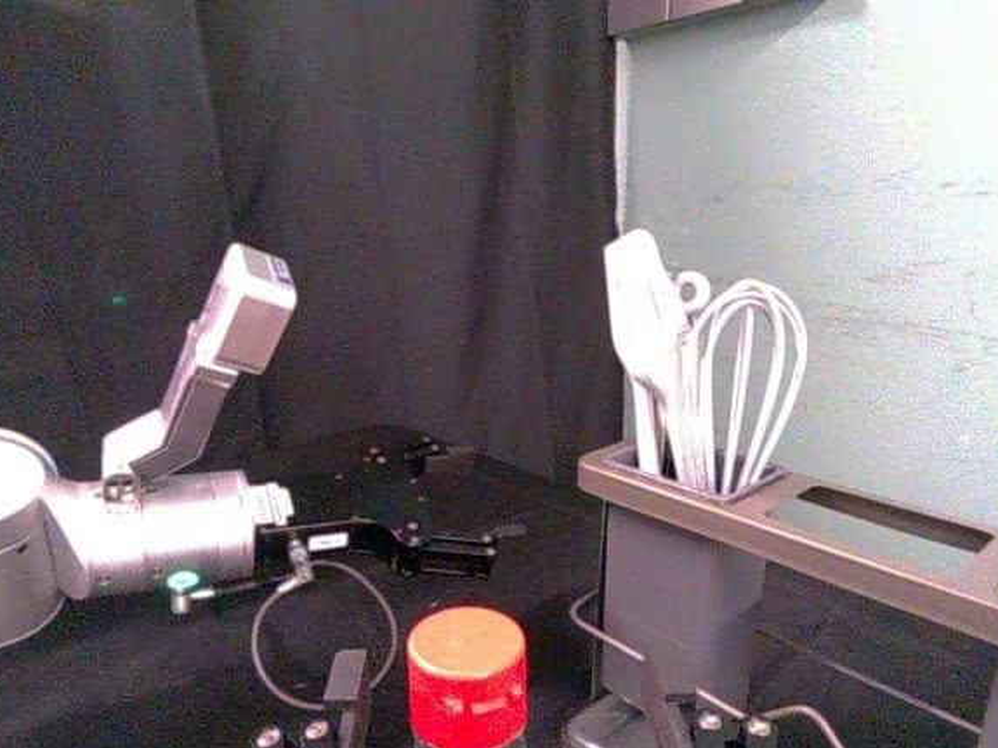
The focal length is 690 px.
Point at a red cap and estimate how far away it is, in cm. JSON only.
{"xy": [466, 651], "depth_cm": 16.3}
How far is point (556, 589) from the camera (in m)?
0.511
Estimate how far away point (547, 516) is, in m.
0.633
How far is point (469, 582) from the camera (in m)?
0.522
